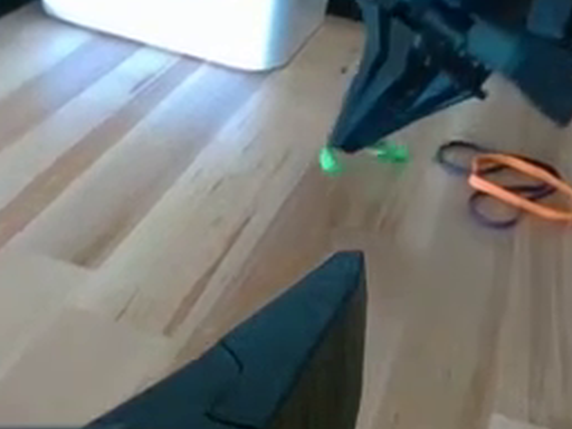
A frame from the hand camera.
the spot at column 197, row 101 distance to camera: 45.5 centimeters
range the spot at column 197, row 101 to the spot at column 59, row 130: 8.1 centimeters
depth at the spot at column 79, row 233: 35.3 centimeters
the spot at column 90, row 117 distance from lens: 43.1 centimeters
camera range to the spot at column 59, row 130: 41.8 centimeters
